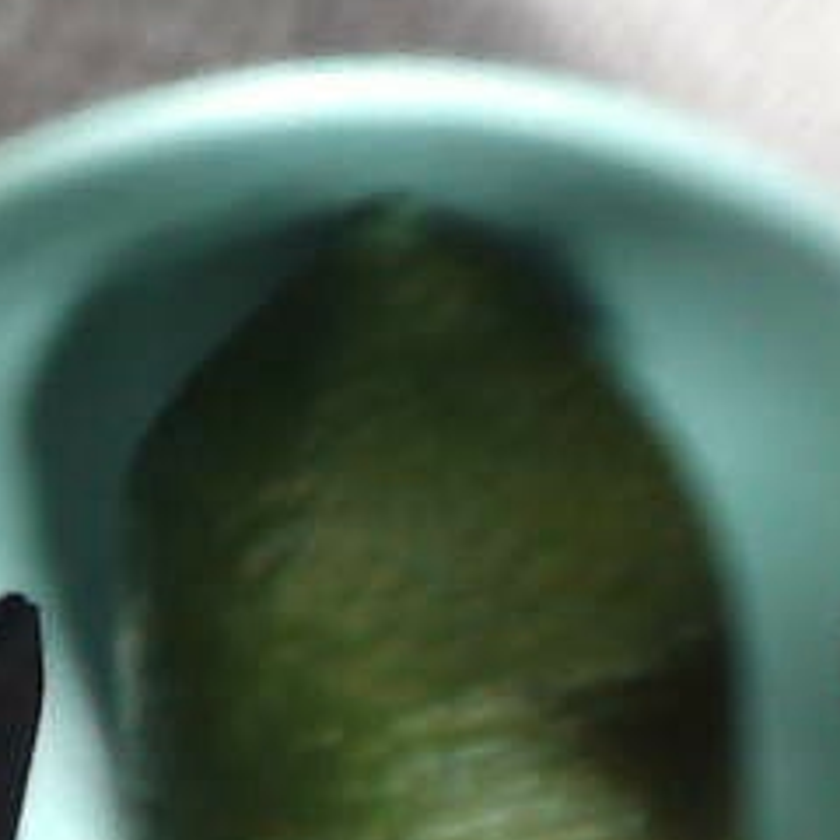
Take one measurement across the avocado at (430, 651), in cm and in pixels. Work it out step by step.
Real size ~ 4.6 cm
Edge pixels: (138, 662), (726, 641)
Size in the image = sqrt((726 - 138)**2 + (662 - 641)**2) = 588 px
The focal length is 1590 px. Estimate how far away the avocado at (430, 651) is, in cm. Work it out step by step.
Depth = focal length * real size / size in the image = 1590 * 4.6 / 588 = 12.4 cm
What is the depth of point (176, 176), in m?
0.120
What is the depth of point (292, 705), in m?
0.115
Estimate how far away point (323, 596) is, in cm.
11.6
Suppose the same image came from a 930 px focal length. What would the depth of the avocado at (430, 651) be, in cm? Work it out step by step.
Depth = focal length * real size / size in the image = 930 * 4.6 / 588 = 7.3 cm
